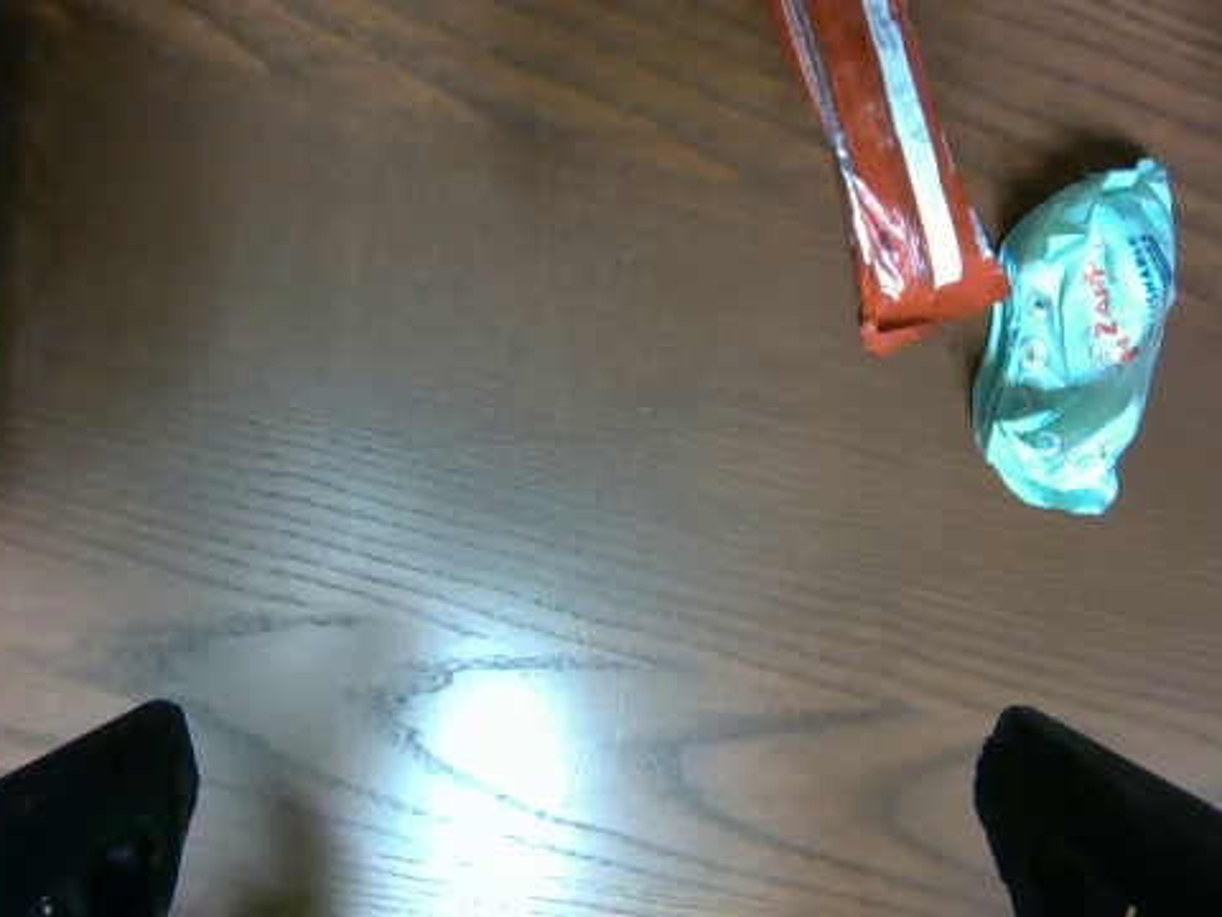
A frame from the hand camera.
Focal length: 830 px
Does the left half of the photo contain more or less of the orange-white packet at column 927, row 268 than the right half? Less.
Would a gripper nudging the orange-white packet at column 927, row 268 straight to the image's closest side edge push it right or left? Right.
